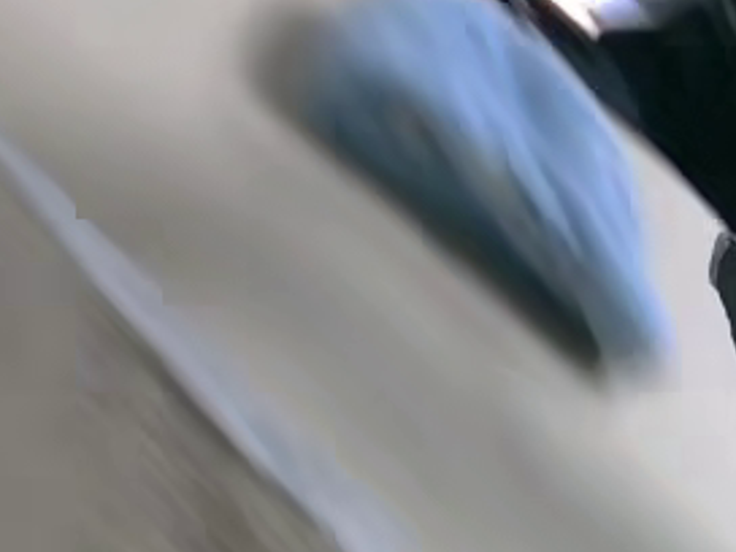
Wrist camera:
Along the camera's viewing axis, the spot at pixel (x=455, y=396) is 324 millimeters out.
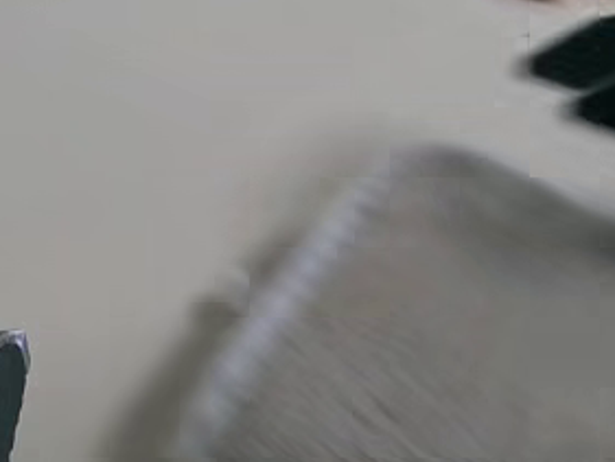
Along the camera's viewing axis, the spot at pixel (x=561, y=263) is 244 millimeters out.
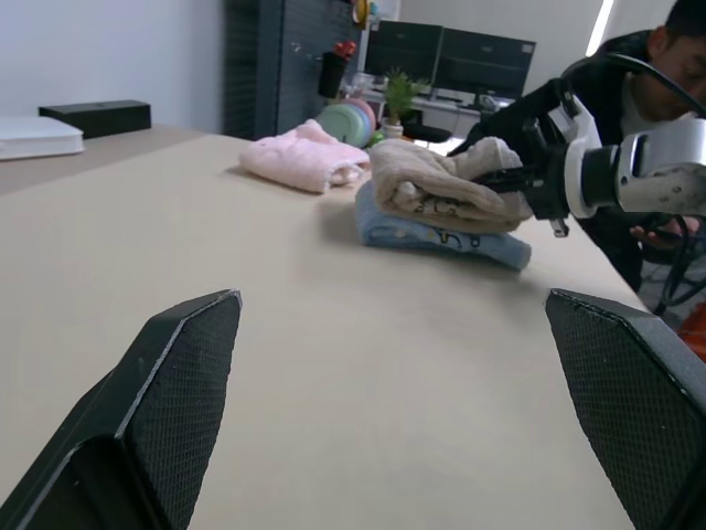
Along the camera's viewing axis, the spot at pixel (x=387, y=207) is 391 millimeters out.
